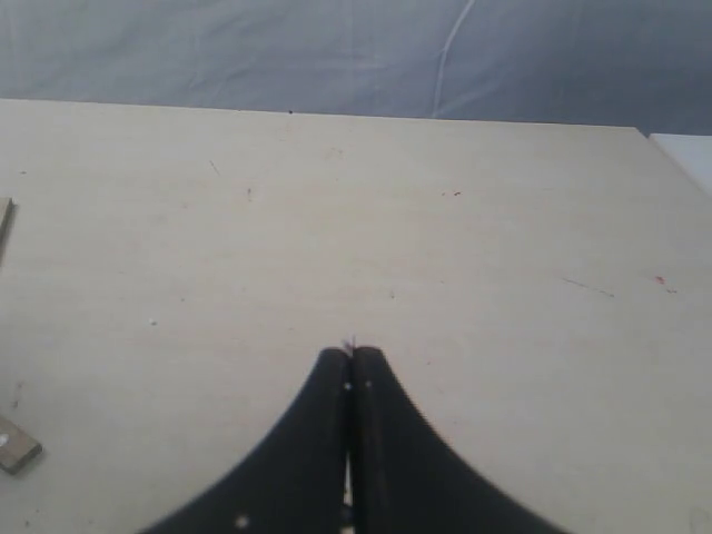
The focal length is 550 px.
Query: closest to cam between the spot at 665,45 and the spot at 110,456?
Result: The spot at 110,456.
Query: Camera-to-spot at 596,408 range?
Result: 33.0 cm.
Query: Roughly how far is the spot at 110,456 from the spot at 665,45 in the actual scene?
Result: 79.5 cm.
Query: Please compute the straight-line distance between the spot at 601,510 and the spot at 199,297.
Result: 27.6 cm.
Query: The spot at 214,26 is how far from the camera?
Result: 72.8 cm.
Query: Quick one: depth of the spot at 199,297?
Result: 38.8 cm.
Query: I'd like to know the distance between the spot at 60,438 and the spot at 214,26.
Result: 58.4 cm.
